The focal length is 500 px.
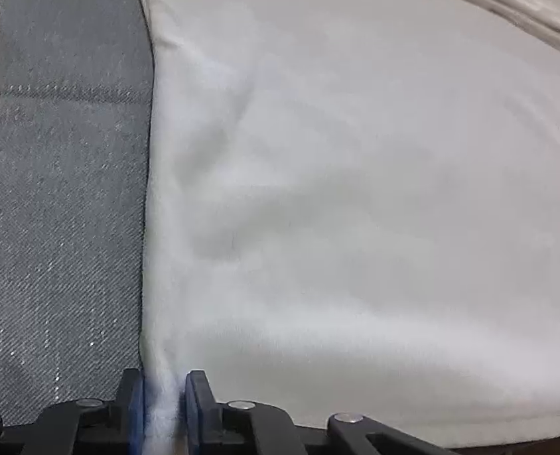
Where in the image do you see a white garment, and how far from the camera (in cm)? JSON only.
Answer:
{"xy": [379, 190], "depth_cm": 24.1}

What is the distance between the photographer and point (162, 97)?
8.33 inches

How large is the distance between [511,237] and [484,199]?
2.8 cm

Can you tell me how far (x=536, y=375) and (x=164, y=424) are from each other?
20.0 cm

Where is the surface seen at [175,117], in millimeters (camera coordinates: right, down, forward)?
(-44, -48, 208)

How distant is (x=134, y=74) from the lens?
219 millimetres

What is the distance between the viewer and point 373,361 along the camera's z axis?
7.75 inches

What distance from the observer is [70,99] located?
0.659 feet

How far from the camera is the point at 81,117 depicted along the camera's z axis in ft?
0.65

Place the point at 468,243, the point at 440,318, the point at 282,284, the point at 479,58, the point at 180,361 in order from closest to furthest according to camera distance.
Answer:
the point at 180,361, the point at 282,284, the point at 440,318, the point at 468,243, the point at 479,58

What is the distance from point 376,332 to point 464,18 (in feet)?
0.94

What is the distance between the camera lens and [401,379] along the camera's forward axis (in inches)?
7.85

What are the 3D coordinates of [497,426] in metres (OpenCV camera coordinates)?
(0.113, 0.093, 0.216)

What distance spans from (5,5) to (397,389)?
0.26m

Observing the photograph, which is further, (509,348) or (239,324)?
(509,348)

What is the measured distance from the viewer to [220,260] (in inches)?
7.54

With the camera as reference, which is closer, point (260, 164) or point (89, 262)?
point (89, 262)

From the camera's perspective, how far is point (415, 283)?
0.742 ft
